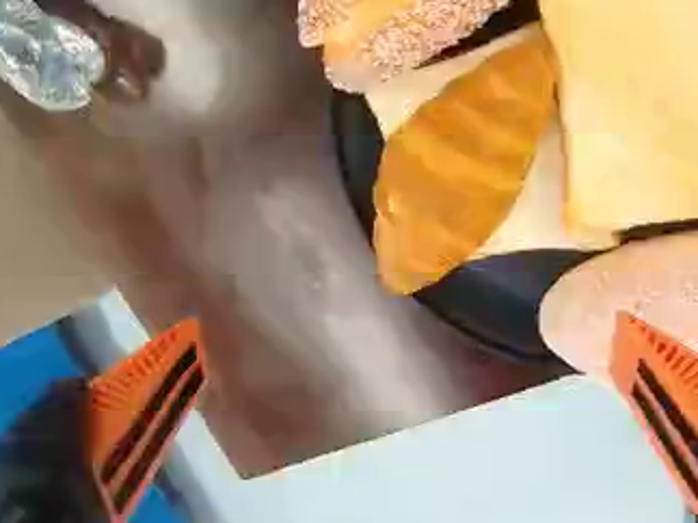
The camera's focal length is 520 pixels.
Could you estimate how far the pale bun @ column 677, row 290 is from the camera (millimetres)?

186 millimetres

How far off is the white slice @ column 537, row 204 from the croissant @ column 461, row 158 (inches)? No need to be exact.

2 inches

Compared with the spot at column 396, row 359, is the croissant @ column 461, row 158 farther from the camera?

no

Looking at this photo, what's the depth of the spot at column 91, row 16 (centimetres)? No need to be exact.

40 centimetres

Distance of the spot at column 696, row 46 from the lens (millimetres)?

169 millimetres

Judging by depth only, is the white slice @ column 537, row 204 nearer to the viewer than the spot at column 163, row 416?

no

